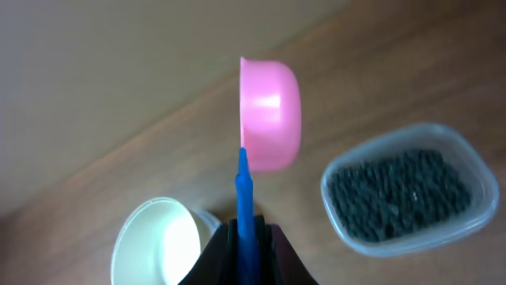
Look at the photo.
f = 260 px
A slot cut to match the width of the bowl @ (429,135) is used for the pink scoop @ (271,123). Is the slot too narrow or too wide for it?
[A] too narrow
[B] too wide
[B]

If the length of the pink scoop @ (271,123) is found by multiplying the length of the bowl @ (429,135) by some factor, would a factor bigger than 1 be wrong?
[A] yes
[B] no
[A]

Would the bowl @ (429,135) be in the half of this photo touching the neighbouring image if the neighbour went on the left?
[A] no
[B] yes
[A]

